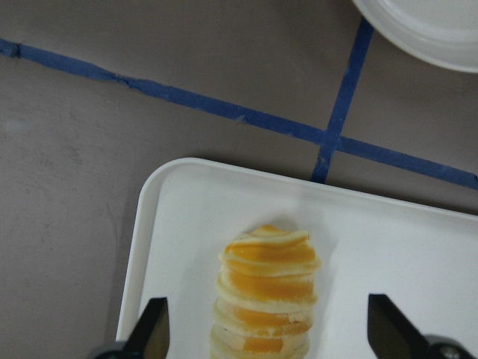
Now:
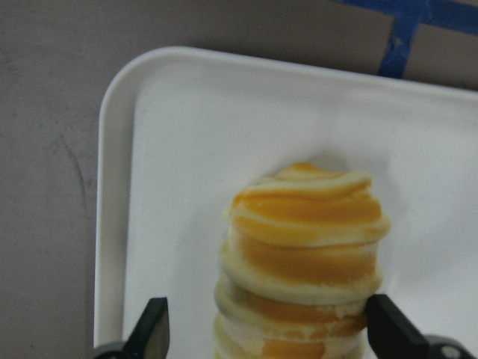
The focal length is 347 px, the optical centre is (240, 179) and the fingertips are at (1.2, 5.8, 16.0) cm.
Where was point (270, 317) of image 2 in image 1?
[248, 321]
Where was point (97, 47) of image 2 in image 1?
[137, 150]
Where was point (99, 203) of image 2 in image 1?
[132, 251]
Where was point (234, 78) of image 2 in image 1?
[225, 176]
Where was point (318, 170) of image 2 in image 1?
[276, 230]
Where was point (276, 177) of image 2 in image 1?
[251, 234]
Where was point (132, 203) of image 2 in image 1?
[151, 251]
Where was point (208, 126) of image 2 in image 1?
[207, 203]
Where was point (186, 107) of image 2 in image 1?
[194, 191]
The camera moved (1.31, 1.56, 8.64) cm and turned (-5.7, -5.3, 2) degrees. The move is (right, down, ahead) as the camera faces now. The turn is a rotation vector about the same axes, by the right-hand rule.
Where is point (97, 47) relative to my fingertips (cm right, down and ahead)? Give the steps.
Same point in image 1: (137, 150)
Lens distortion: small
Without the rotation = (137, 150) rotated by (5.7, 5.3, -2) degrees = (169, 119)
Parallax in x = 169 − 97 = 72 px
Pixels from centre = 169 − 240 = -71 px
Depth = (focal length × move right − pixels from centre × move ahead) ÷ parallax = (347 × 1.31 − (-71) × 8.64) ÷ 72 = (454.57 − (-613.44)) ÷ 72 = 1068.01 ÷ 72 = 14.8 cm
Right of the camera = (x − centre x) × depth ÷ focal length = (97 − 240) × 14.8 ÷ 347 = -6.1 cm
Down from the camera = (y − centre y) × depth ÷ focal length = (47 − 179) × 14.8 ÷ 347 = -5.6 cm
Offset = (right, down, depth) − fingertips = (-6.1, -5.6, 14.8) − (1.2, 5.8, 16.0) = (-7.3, -11.4, -1.2) cm
Between the fingers? no
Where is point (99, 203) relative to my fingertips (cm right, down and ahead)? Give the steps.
Same point in image 1: (132, 251)
Lens distortion: small
Without the rotation = (132, 251) rotated by (5.7, 5.3, -2) degrees = (170, 217)
Parallax in x = 170 − 99 = 71 px
Pixels from centre = 170 − 240 = -70 px
Depth = (focal length × move right − pixels from centre × move ahead) ÷ parallax = (347 × 1.31 − (-70) × 8.64) ÷ 71 = (454.57 − (-604.8)) ÷ 71 = 1059.37 ÷ 71 = 14.9 cm
Right of the camera = (x − centre x) × depth ÷ focal length = (99 − 240) × 14.9 ÷ 347 = -6.1 cm
Down from the camera = (y − centre y) × depth ÷ focal length = (203 − 179) × 14.9 ÷ 347 = 1.0 cm
Offset = (right, down, depth) − fingertips = (-6.1, 1.0, 14.9) − (1.2, 5.8, 16.0) = (-7.3, -4.8, -1.1) cm
Between the fingers? no
